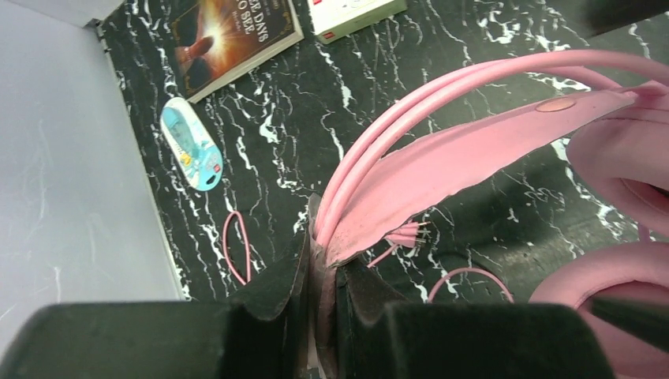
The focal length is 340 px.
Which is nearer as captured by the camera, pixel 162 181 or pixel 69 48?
pixel 162 181

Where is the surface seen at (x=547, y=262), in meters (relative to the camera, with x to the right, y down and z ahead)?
(0.233, 0.074, 0.359)

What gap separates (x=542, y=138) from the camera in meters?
0.105

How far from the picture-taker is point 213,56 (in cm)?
51.1

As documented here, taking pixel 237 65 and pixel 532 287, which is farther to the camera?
pixel 237 65

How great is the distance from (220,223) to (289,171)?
14.7cm

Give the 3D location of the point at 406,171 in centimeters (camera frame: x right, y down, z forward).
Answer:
(2.5, -0.7, 11.1)

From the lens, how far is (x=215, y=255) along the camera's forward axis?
1.767 feet

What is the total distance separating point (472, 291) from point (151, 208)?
1.723 feet

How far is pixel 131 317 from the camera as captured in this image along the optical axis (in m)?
0.033

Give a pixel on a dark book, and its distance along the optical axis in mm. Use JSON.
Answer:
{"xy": [237, 32], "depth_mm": 492}

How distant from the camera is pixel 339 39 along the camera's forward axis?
44.4 centimetres

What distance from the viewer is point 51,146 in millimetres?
529

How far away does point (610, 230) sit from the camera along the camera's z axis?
336mm

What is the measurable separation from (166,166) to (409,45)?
1.408 ft

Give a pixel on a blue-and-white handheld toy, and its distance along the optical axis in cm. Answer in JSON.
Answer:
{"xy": [191, 144], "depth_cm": 54.5}

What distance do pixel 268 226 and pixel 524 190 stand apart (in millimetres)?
330

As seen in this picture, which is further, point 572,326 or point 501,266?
point 501,266

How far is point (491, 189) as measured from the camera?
0.378 m
